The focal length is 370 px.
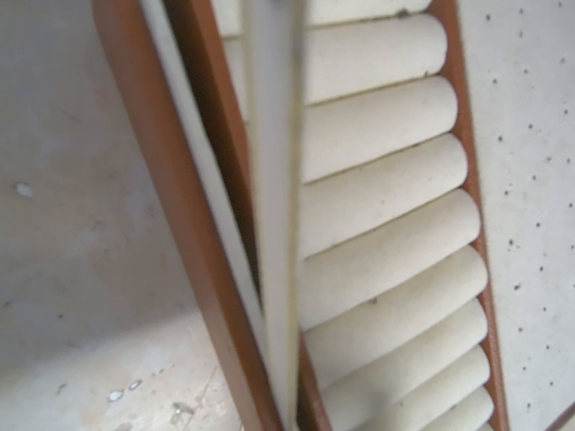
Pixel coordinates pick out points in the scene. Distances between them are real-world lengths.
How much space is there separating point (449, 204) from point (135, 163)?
0.092m

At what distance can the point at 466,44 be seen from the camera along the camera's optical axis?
92 mm

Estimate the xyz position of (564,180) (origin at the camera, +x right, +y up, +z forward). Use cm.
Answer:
(9.2, 1.1, 11.5)

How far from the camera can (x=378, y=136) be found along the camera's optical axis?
85mm

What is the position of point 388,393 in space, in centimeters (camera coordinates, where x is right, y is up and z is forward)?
(2.5, -4.1, 8.8)

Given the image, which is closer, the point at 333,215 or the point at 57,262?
the point at 333,215

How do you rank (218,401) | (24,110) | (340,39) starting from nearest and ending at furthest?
(340,39)
(24,110)
(218,401)

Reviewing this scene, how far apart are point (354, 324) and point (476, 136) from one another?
5.8 cm

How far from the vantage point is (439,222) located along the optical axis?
0.094 meters

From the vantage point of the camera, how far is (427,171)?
0.300 ft

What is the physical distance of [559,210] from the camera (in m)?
0.115

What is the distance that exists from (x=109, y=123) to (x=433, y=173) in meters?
0.092

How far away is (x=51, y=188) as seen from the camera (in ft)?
0.367

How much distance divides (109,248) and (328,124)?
0.255 ft

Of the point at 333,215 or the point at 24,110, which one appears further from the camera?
the point at 24,110

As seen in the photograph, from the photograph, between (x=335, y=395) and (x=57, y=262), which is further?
(x=57, y=262)

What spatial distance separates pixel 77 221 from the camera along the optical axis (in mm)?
115

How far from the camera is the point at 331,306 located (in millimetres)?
81

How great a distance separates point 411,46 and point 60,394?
13.3cm

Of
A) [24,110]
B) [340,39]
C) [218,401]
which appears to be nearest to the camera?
[340,39]

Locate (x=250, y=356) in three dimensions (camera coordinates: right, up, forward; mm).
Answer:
(-7, -27, 75)

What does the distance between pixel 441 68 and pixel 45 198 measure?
4.38 inches

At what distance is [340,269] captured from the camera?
0.082 meters
